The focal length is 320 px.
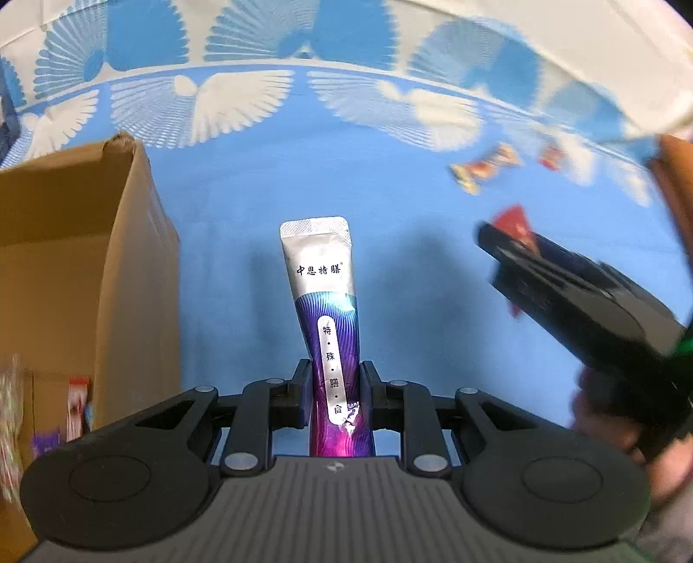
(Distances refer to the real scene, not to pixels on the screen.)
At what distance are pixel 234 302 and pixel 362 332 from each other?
11.1 centimetres

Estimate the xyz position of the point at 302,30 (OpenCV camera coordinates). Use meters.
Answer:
(-0.050, -0.358, 0.337)

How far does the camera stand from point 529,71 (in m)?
0.40

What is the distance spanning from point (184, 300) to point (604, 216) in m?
0.62

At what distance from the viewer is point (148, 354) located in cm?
16.9

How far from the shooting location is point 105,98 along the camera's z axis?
1.045 feet

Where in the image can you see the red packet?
(517, 223)

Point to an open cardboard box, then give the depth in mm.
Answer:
(65, 259), 217 mm

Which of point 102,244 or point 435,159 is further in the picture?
point 435,159

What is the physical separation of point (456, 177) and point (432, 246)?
0.11m

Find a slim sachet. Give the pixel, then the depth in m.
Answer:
(322,303), 0.160 m

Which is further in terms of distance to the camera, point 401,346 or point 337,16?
point 337,16

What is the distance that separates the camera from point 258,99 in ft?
1.18

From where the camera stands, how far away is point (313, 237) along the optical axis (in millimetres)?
172

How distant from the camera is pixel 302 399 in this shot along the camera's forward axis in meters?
0.10

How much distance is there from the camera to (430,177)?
0.35 meters

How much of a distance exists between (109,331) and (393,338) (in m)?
0.21

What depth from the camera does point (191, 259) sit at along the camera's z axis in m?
0.27

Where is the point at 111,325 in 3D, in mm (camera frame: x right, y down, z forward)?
(-106, 16, 123)

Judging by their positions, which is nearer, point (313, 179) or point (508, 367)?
point (508, 367)
